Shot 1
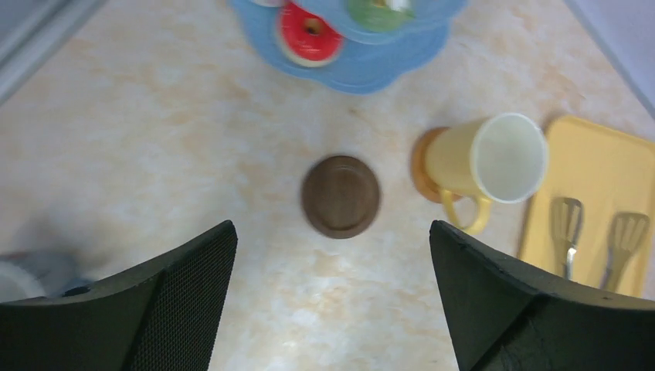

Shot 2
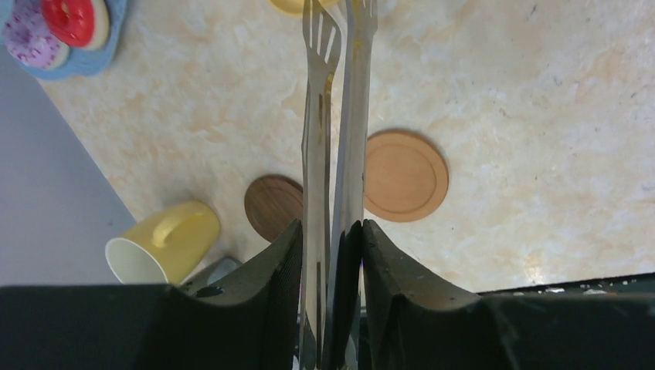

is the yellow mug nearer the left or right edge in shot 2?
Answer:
left
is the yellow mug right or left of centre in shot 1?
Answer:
right
